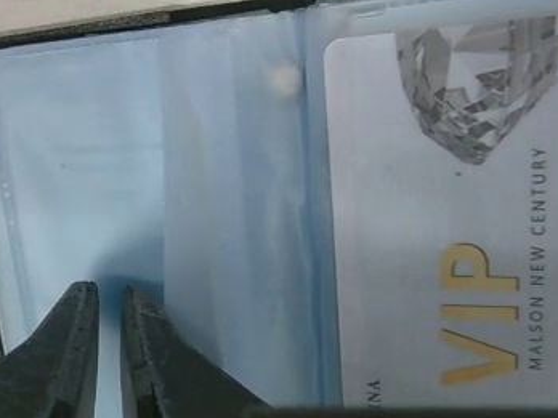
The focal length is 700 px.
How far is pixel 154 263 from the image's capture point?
144 mm

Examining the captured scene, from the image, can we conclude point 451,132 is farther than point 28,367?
Yes

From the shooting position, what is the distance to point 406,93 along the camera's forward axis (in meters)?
0.122

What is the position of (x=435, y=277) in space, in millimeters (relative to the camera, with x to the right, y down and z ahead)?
(26, 12, 129)

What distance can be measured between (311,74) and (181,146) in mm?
29

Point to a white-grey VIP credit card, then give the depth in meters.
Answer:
(537, 199), 0.123 meters

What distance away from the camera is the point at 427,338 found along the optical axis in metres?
0.132

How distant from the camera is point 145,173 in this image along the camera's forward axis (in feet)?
0.458

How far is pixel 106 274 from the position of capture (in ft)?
0.481

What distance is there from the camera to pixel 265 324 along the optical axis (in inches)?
5.53

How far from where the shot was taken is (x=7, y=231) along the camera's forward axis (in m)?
0.151

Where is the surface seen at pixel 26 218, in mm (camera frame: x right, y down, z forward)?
(-56, 2, 149)

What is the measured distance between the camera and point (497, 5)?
11.7 centimetres

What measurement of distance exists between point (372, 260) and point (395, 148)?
20 mm

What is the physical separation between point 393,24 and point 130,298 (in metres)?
0.068

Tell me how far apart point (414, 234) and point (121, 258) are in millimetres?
59

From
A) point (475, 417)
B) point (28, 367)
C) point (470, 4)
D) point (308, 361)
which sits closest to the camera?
point (475, 417)

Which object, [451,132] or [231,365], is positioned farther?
[231,365]
